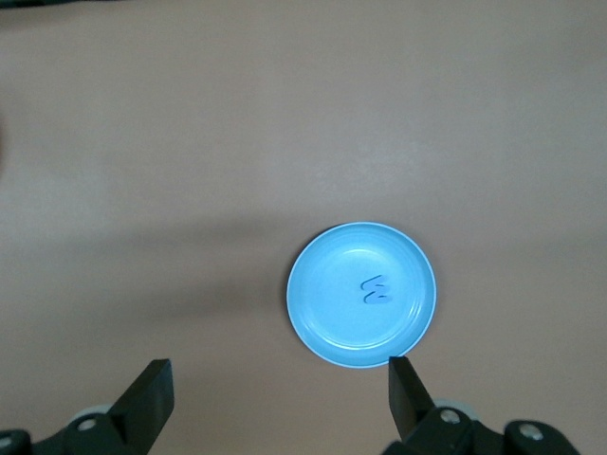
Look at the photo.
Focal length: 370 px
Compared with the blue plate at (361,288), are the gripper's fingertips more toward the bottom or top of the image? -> bottom
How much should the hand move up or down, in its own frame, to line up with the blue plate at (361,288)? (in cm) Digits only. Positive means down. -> 6
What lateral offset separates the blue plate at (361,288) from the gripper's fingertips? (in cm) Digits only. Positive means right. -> 9
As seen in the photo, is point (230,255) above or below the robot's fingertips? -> above
